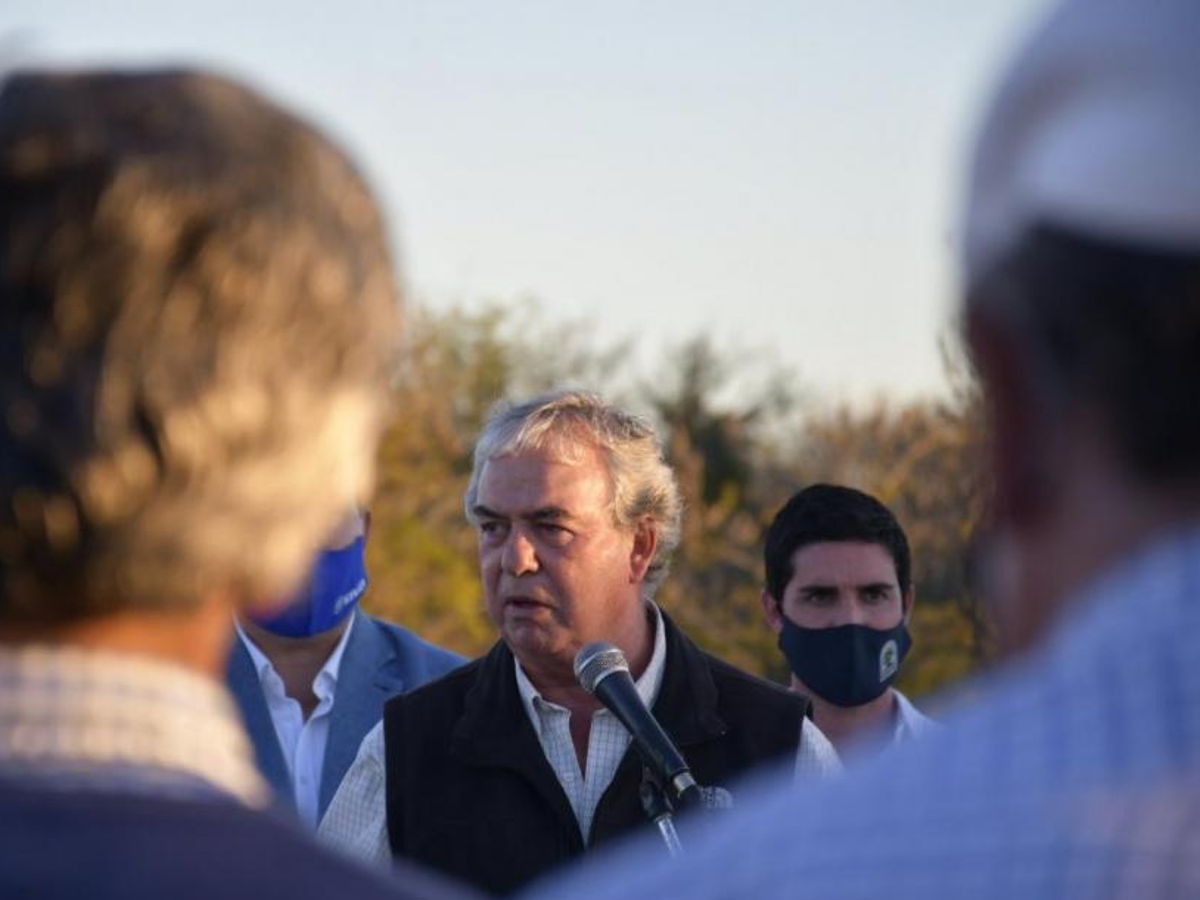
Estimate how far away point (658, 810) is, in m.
4.543
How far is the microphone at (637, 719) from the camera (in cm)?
482.0
